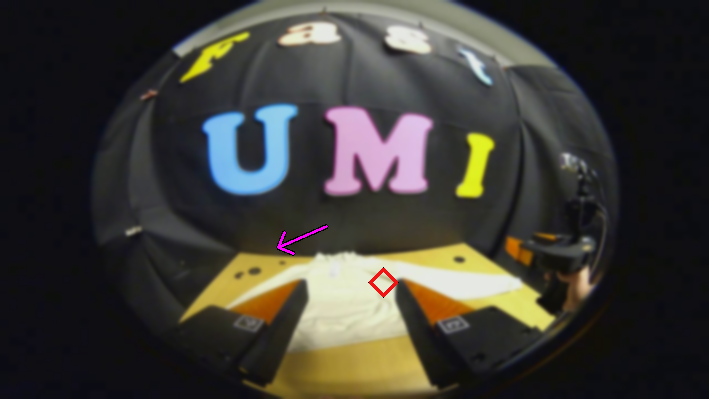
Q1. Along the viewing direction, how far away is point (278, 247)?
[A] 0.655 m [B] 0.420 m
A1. [A] 0.655 m

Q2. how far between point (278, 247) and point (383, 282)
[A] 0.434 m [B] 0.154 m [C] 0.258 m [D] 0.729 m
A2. [A] 0.434 m

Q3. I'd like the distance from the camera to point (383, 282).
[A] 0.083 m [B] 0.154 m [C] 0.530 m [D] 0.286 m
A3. [C] 0.530 m

